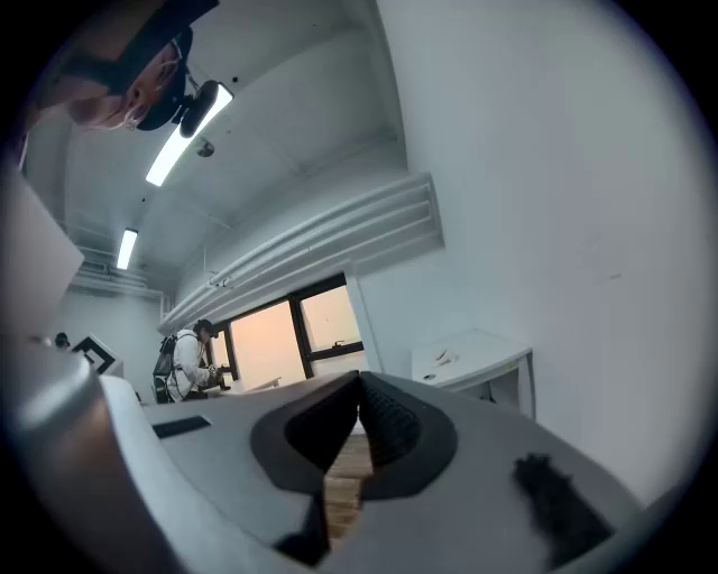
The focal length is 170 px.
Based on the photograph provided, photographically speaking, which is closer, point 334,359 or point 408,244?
point 408,244

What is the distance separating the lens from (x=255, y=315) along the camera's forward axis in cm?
237.6

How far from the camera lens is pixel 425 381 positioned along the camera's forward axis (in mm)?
726

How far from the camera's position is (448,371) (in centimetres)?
74.1

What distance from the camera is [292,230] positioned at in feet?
4.520

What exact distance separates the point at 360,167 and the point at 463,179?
1517 millimetres

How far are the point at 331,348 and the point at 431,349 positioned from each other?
115.9cm

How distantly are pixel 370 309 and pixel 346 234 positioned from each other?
794 millimetres

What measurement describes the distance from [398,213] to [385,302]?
88.1cm

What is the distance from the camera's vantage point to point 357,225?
1.604 m

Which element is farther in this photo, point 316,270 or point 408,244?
point 316,270

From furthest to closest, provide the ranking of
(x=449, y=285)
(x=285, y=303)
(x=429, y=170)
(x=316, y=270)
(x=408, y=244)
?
(x=285, y=303) → (x=316, y=270) → (x=408, y=244) → (x=449, y=285) → (x=429, y=170)

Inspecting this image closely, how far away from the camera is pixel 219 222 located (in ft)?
7.221

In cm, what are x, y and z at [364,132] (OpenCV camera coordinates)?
(4.1, -200.6, 176.8)

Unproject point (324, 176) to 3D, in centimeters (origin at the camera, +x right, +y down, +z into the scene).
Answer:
(-47.8, -145.2, 199.0)

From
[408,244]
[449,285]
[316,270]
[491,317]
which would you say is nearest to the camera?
[491,317]

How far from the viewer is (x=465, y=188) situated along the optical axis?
798 millimetres

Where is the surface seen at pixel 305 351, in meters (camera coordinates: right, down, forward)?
(-0.688, 0.818, 1.982)

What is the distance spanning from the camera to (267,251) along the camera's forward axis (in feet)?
4.930

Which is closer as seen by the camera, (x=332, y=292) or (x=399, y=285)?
(x=399, y=285)

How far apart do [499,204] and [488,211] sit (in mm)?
104

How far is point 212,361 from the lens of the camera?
256.4cm

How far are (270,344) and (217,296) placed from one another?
114.3 centimetres
